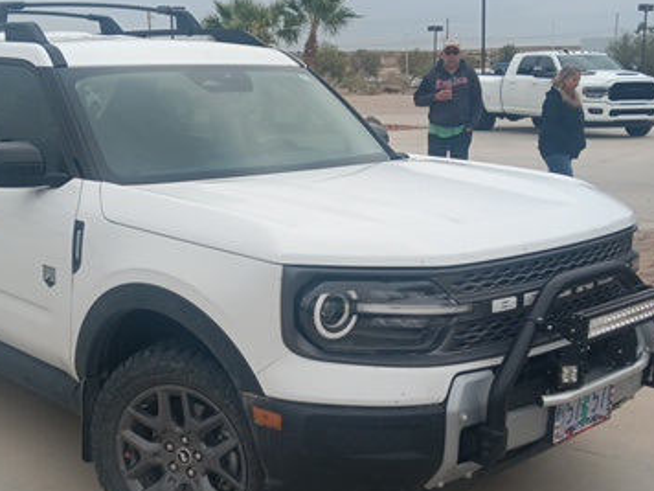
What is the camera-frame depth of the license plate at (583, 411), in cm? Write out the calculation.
Edges: (552, 428), (614, 401)
Actual size parallel to the image plane ≈ 19.8 cm
Size in the image = sqrt((614 - 552)^2 + (428 - 401)^2) = 68 px
Focal length ≈ 880 px
Depth = focal length * actual size / size in the image = 880 * 19.8 / 68 = 256.2 cm
